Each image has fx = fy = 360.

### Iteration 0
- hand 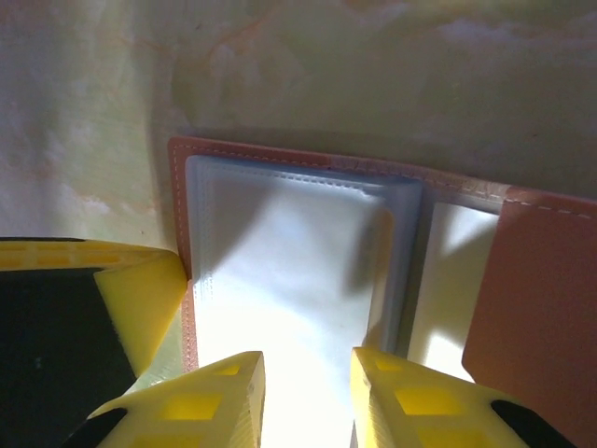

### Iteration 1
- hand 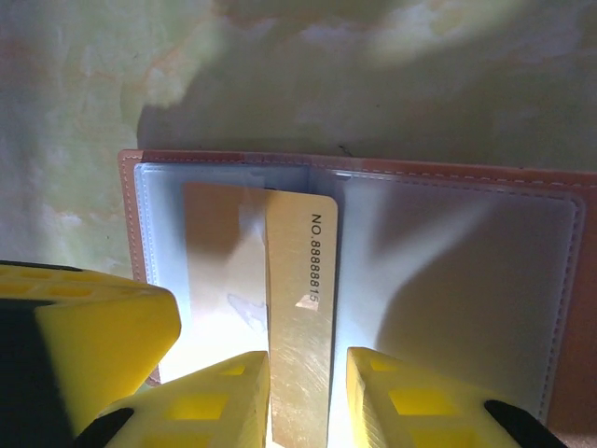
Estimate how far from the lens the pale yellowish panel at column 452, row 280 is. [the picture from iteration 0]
89 mm
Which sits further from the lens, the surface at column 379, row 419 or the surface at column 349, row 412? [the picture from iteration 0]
The surface at column 349, row 412

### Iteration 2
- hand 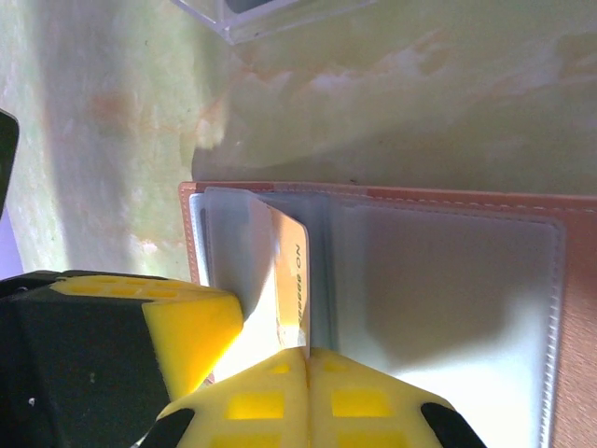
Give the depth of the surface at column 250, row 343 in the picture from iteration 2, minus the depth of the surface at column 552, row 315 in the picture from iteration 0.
78 mm
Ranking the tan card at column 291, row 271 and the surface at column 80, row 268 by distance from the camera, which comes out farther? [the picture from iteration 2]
The surface at column 80, row 268
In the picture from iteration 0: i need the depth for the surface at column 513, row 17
72 mm
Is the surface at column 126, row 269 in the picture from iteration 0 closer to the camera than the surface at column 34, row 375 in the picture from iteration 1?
Nope
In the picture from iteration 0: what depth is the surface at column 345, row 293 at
90 mm
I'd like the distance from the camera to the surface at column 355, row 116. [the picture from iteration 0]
92 mm
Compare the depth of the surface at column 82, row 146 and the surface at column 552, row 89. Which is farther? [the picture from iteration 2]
The surface at column 82, row 146
